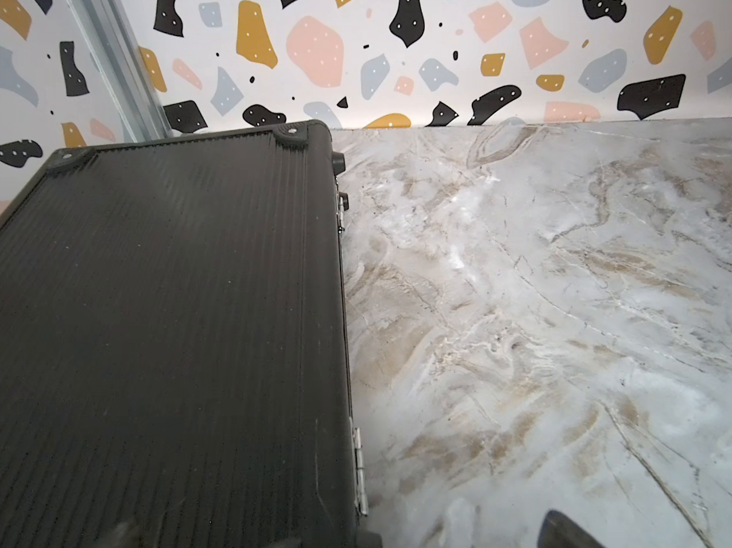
Query: Estimate the straight-line distance from the gripper tips to the black case at column 91, row 441. Measure in m. Just the number.
Result: 0.095
